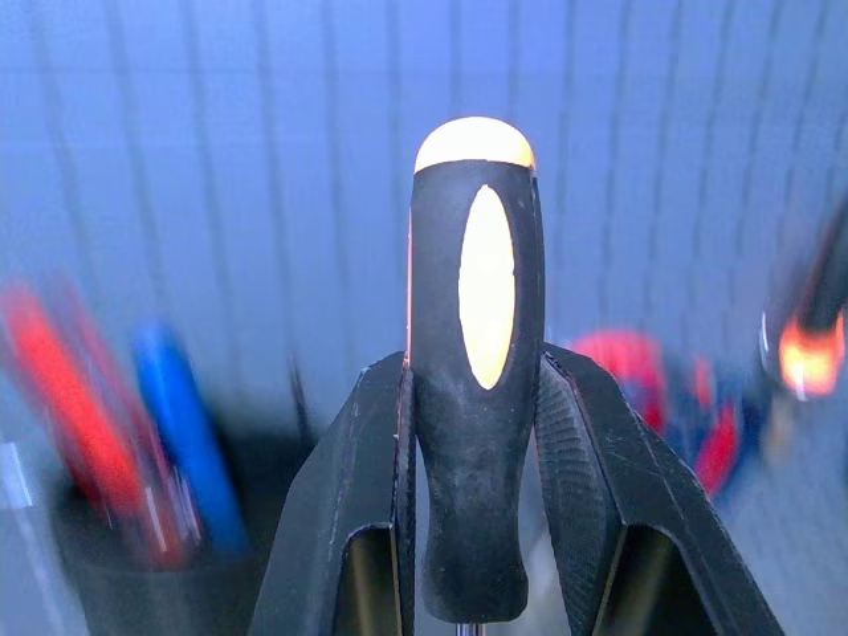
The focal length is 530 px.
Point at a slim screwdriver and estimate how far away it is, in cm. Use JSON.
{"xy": [475, 321], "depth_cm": 8.7}
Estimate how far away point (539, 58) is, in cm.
23.9
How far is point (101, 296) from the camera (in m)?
0.236
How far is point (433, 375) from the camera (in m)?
0.089
